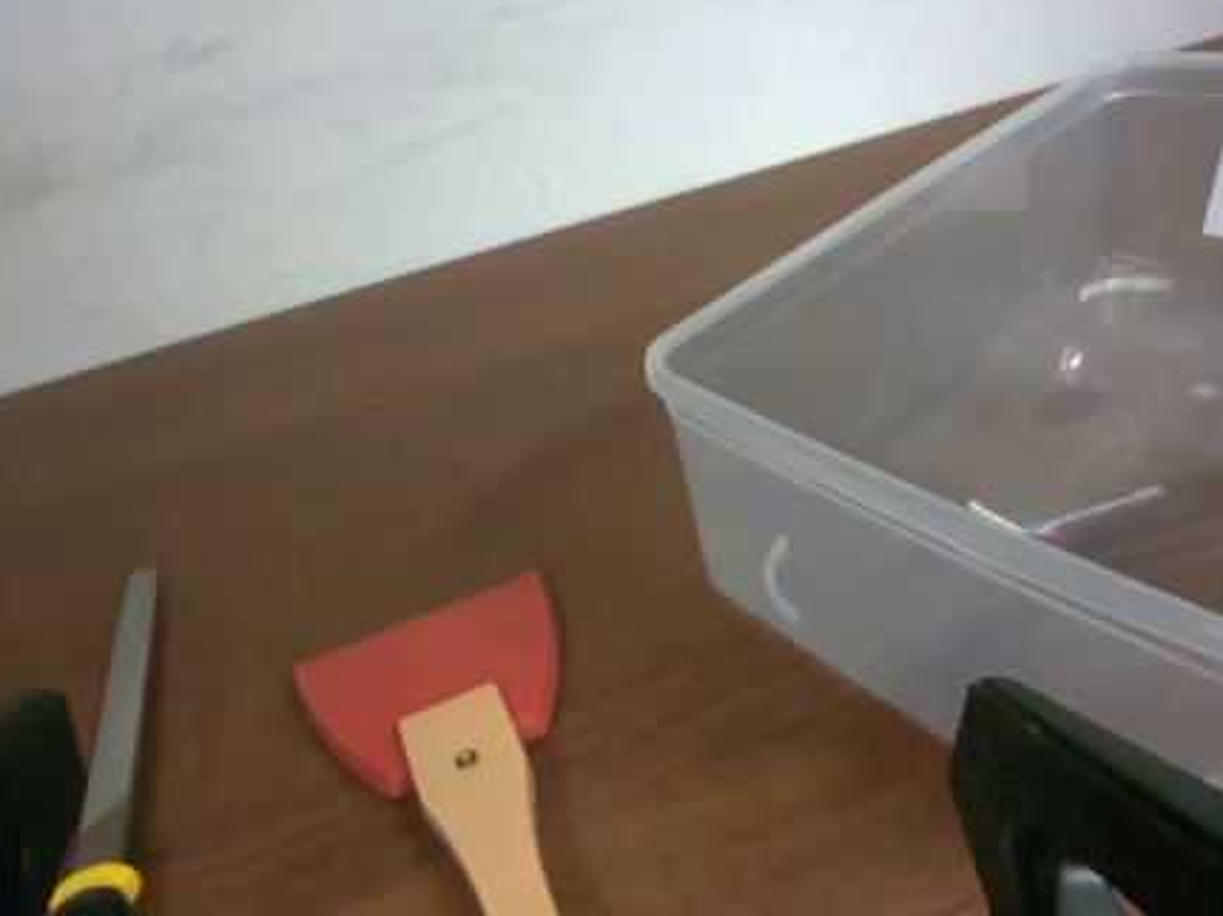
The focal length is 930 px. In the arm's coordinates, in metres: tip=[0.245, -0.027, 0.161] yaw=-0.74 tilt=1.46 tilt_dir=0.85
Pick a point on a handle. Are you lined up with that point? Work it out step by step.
Handle: pixel (473, 775)
Where the gripper would land if lowered straight down: below the picture
Error right in the picture ≈ -0.047 m
Error up in the picture ≈ 0.113 m
Picture right, in the arm's axes = (cos(yaw), sin(yaw)) = (cos(-0.74), sin(-0.74)) = (0.738, -0.674)
Picture up, in the arm's axes = (-sin(yaw), cos(yaw)) = (0.674, 0.738)
Move = error right · picture right + error up · picture up = -0.047 · (0.738, -0.674) + 0.113 · (0.674, 0.738) = (0.041, 0.115) m
Goal = tip + move = (0.245, -0.027) + (0.041, 0.115) = (0.286, 0.088) m
Distance to move = √(0.041² + 0.115²) = 0.122 m
Lined up (within 0.02 m)? 0.122 ≥ 0.02, so no
